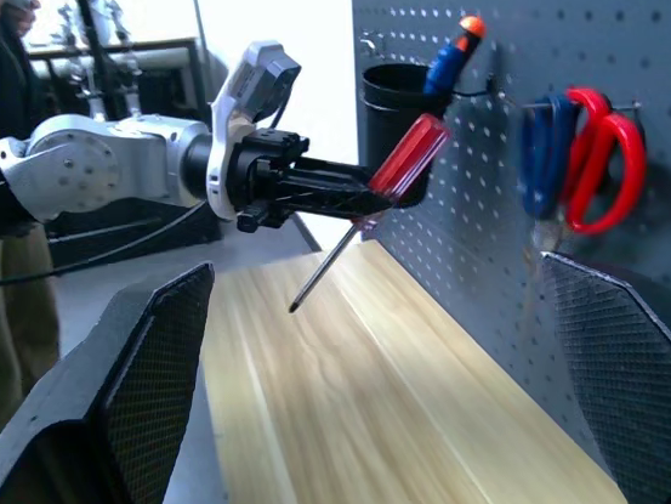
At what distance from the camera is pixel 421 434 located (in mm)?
418

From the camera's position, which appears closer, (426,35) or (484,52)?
(484,52)

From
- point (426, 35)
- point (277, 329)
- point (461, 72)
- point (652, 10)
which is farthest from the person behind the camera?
point (277, 329)

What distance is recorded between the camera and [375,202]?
31.4 centimetres

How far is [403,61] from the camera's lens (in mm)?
528

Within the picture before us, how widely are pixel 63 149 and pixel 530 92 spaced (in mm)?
331

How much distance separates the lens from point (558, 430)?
41.4 cm

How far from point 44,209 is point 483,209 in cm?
36.6

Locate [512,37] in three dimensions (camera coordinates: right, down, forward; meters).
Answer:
(0.135, -0.164, 0.357)

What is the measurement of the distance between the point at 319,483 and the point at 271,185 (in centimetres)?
24.1

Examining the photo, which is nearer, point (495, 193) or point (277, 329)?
point (495, 193)

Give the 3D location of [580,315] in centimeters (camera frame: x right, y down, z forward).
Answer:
(4.6, 1.2, 9.0)

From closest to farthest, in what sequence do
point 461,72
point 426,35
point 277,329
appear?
1. point 461,72
2. point 426,35
3. point 277,329

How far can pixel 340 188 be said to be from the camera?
1.021 ft

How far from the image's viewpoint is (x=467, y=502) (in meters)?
0.360

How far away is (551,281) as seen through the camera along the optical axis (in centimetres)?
10.2

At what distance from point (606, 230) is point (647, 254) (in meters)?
0.034

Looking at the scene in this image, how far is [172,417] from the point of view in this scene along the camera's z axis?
78 mm

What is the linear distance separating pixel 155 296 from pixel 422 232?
1.803 feet

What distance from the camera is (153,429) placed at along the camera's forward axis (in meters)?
0.070

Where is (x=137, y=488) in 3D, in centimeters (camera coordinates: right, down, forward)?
(-2.7, 3.2, 6.5)

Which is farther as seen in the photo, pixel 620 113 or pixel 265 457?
pixel 265 457

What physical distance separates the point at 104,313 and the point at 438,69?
36.5 cm
